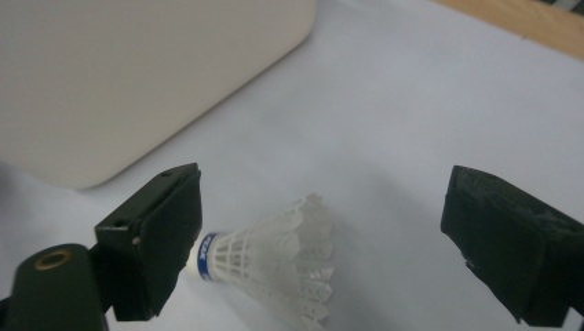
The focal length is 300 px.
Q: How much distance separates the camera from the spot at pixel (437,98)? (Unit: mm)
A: Approx. 229 millimeters
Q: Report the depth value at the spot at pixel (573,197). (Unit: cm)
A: Approx. 18 centimeters
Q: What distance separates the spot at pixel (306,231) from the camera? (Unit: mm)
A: Approx. 127 millimeters
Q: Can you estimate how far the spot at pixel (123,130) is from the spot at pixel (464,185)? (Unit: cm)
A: Approx. 18 centimeters
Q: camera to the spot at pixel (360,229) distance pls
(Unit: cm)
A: Approx. 18 centimeters
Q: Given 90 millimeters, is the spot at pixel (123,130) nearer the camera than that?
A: No
